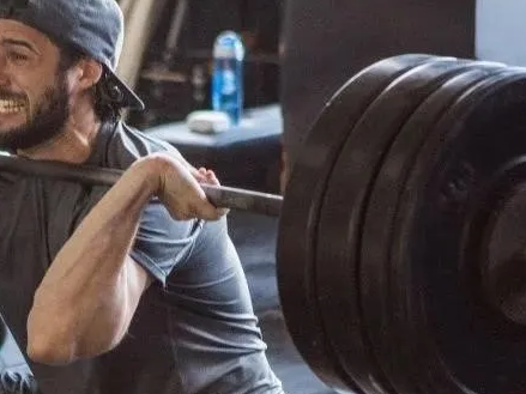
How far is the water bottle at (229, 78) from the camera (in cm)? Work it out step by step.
Opposite edges: (232, 30), (230, 123)
Real size ≈ 26.8 cm
Size in pixels = sqrt((232 - 230)^2 + (123 - 30)^2) = 93 px
Focal length ≈ 2050 px
Depth = focal length * real size / size in pixels = 2050 * 26.8 / 93 = 590.8 cm
